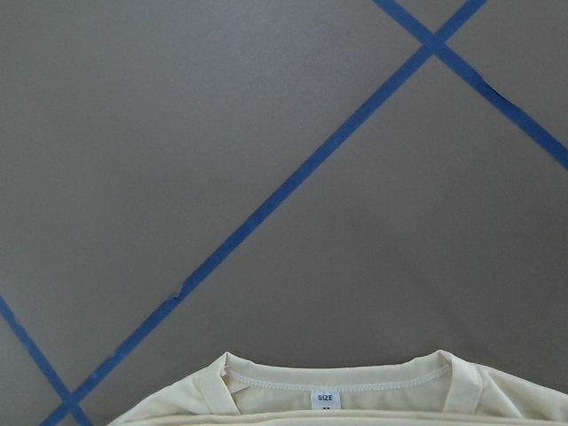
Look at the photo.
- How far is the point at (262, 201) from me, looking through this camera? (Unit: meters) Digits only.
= 0.307
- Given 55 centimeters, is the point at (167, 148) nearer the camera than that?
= Yes
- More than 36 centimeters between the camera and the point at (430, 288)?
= No
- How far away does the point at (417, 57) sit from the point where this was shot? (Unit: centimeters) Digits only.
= 29.1
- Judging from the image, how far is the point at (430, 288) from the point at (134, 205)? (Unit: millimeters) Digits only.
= 231
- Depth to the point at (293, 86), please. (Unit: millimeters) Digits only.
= 310
